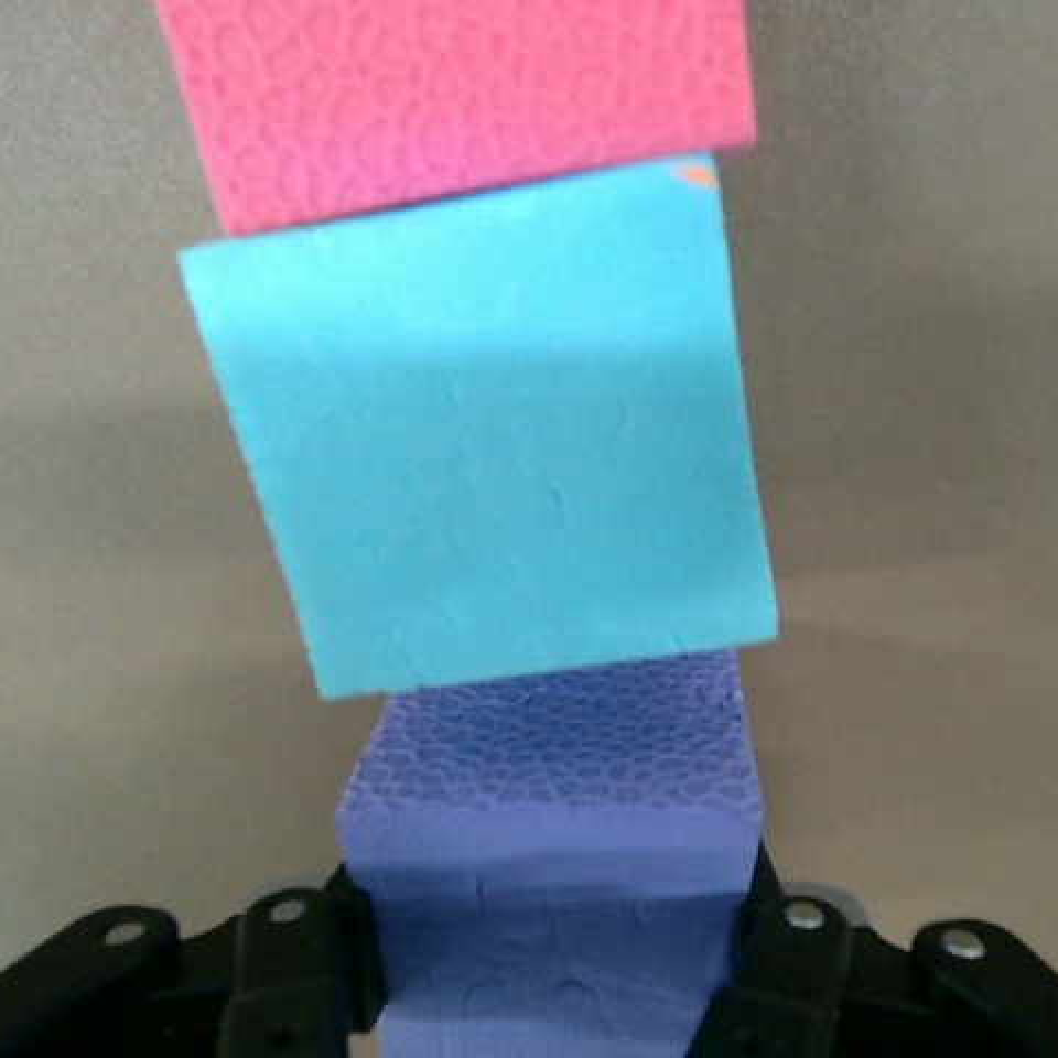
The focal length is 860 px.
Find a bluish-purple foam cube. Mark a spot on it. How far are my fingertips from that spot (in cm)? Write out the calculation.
Where the fingertips would meet: at (570, 861), depth ≈ 16.4 cm
Bluish-purple foam cube: at (552, 832), depth ≈ 11.5 cm
Forward = object depth - fingertip depth = 11.5 - 16.4 = -4.9 cm
Right of the fingertips ≈ 0.1 cm
Down from the fingertips ≈ -2.3 cm
Straight-line distance = sqrt(forward^2 + right^2 + down^2) = sqrt((-4.9)^2 + 0.1^2 + (-2.3)^2) = 5.4 cm
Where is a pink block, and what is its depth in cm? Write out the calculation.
Pixel: (336, 109)
Edges: (192, 116), (752, 116)
Size in the image = 752 - 192 = 560 px
Real size ≈ 5.7 cm
Distance = focal length * real size / size in the image = 860 * 5.7 / 560 = 8.8 cm
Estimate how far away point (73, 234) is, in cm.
14.8
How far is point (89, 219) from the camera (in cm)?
14.7
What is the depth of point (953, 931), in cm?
11.0
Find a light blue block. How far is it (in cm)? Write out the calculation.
Pixel: (488, 395)
Edges: (257, 483), (741, 395)
Size in the image = sqrt((741 - 257)^2 + (483 - 395)^2) = 492 px
Real size ≈ 5.6 cm
Distance = focal length * real size / size in the image = 860 * 5.6 / 492 = 9.8 cm
